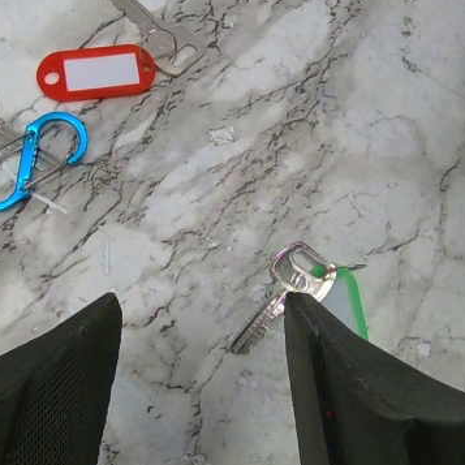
<question>The direction from the red-tagged key to the blue carabiner in the image: down or up? Return JSON.</question>
<answer>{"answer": "down"}</answer>
<question>On the image's horizontal axis, does the blue carabiner fall left or right of the red-tagged key? Return JSON.</question>
<answer>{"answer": "left"}</answer>
